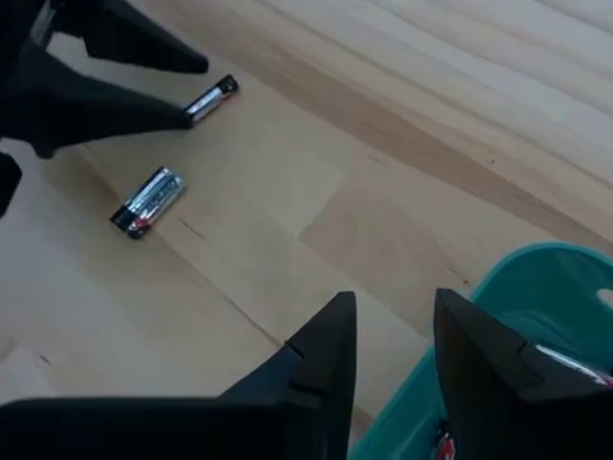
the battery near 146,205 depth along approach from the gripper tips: 5.1 in.
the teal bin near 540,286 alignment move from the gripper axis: Right: 2.7 in; down: 1.0 in.
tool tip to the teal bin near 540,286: 3.6 in.
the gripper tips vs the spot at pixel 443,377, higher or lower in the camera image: Higher.
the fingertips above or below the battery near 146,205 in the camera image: Below.
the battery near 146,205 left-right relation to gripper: Left.
